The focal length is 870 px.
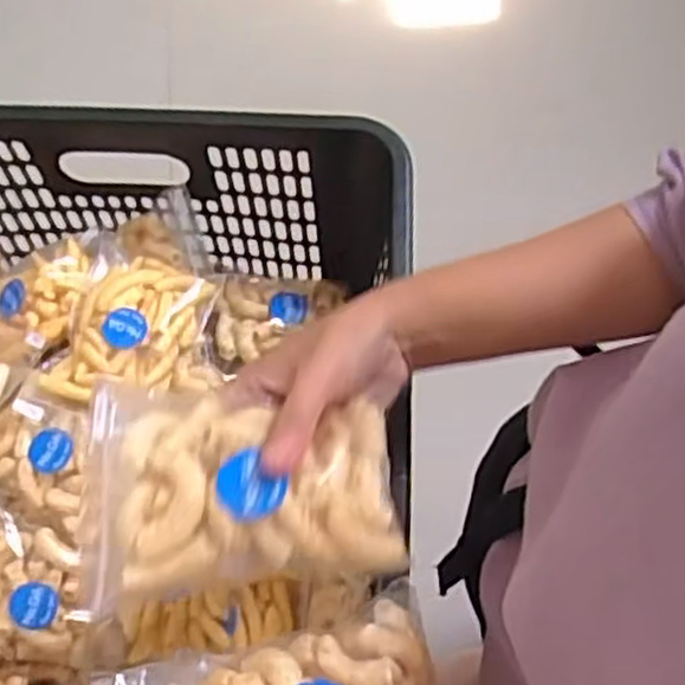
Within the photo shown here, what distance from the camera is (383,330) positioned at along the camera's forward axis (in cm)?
41.3

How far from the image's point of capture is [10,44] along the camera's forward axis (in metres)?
2.164

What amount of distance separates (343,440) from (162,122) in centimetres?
31.7

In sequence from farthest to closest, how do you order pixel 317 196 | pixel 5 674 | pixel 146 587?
1. pixel 317 196
2. pixel 5 674
3. pixel 146 587

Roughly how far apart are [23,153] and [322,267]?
0.248m

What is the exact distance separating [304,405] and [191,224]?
1.233 feet

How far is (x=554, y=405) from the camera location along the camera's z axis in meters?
0.429

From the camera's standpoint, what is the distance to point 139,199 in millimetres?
690

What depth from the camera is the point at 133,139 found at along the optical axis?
0.618 m

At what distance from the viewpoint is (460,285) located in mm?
420

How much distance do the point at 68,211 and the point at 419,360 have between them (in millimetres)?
394

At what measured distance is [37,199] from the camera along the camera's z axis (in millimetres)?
693

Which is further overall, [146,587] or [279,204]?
[279,204]

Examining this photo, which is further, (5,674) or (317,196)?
(317,196)

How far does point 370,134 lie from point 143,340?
211 mm

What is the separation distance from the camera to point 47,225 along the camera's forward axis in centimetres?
71.7

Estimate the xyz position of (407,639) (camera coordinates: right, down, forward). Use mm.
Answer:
(29, 130, 388)

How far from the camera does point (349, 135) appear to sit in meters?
0.591

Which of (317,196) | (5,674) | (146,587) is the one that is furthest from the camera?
(317,196)

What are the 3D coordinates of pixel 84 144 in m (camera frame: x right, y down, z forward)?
(-0.186, -0.144, 0.629)

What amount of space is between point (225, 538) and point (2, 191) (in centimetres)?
44.2

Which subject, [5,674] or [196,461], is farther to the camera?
[5,674]

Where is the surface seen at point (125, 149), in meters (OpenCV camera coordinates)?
(-0.156, -0.140, 0.628)
